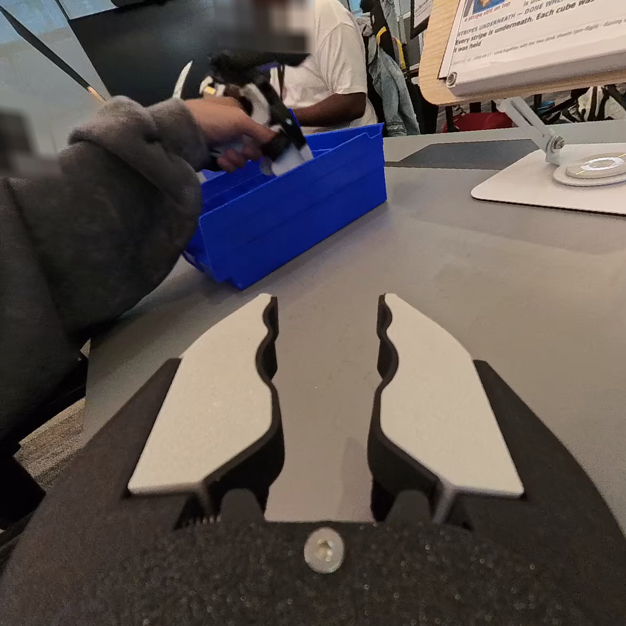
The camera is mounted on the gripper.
* **point <141, 159> range from camera:** 36.5 centimeters.
* **point <545, 109> z-depth:** 273.1 centimeters.
* **point <455, 91> depth estimate:** 33.2 centimeters.
